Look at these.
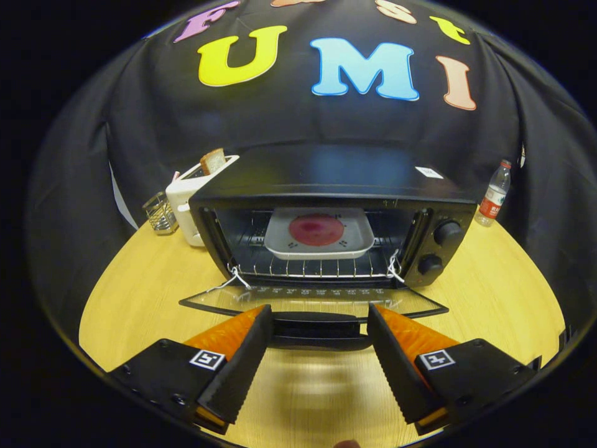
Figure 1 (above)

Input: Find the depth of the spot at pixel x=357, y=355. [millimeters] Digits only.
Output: 194
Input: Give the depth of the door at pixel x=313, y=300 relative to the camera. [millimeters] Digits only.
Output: 274
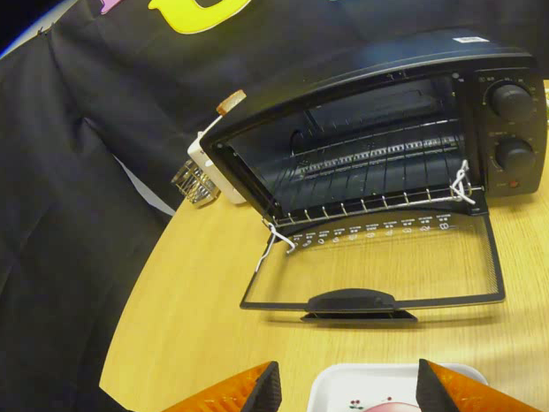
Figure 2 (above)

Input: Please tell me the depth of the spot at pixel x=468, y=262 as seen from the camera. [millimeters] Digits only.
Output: 217
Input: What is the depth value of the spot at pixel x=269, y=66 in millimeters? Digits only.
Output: 651
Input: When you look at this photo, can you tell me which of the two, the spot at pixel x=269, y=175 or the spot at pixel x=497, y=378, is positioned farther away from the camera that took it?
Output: spot at pixel x=269, y=175
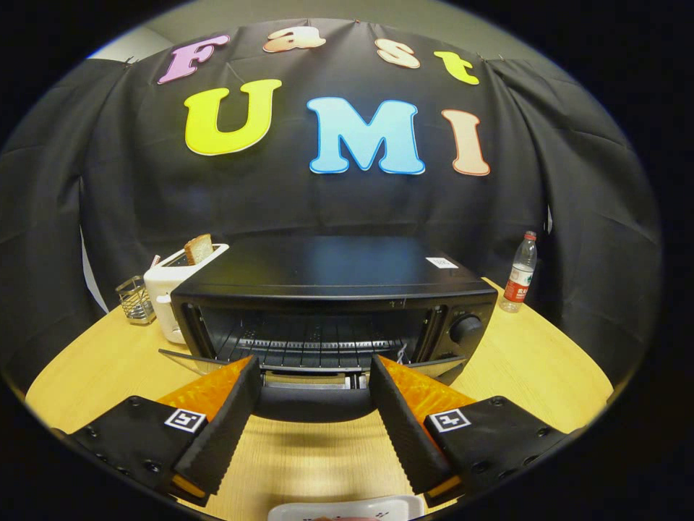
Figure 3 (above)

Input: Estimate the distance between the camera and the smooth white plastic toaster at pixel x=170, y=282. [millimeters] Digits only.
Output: 278
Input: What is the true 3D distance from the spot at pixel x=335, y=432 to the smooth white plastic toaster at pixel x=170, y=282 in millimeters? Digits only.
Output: 325
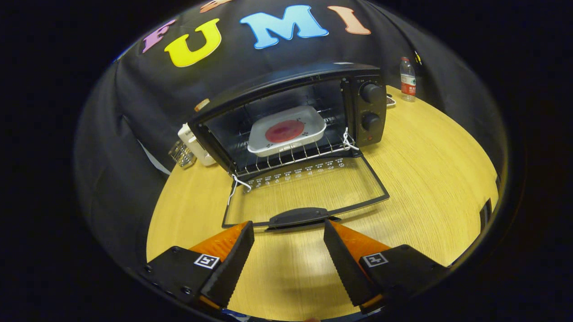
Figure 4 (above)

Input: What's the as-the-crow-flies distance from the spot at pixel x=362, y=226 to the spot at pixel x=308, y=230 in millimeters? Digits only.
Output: 81
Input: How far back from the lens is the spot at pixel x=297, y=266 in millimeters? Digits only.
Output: 160
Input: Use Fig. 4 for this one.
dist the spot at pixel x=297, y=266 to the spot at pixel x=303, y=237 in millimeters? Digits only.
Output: 53
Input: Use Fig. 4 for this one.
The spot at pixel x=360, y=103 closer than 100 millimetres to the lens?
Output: No
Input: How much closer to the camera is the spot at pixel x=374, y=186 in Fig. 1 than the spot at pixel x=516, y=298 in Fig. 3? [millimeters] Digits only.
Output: 263
